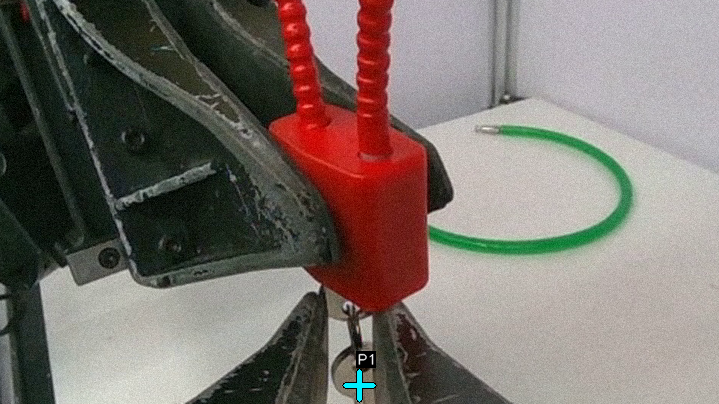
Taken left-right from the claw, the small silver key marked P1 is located 3 millimetres to the right.
